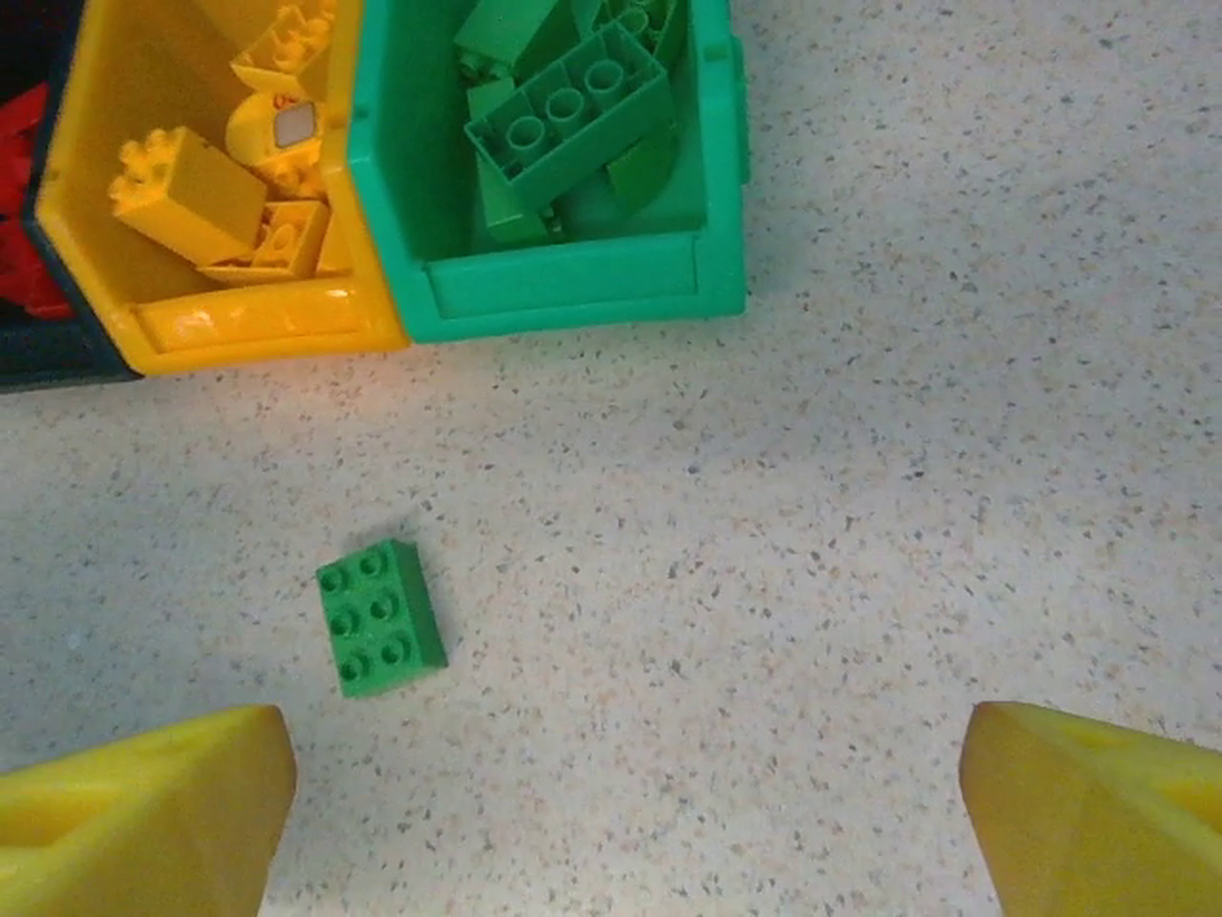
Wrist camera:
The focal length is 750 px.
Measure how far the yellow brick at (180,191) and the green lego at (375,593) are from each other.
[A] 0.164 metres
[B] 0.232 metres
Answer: A
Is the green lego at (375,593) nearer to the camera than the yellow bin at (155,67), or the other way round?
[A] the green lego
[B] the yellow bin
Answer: A
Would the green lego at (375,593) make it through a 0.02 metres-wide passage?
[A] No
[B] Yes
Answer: A
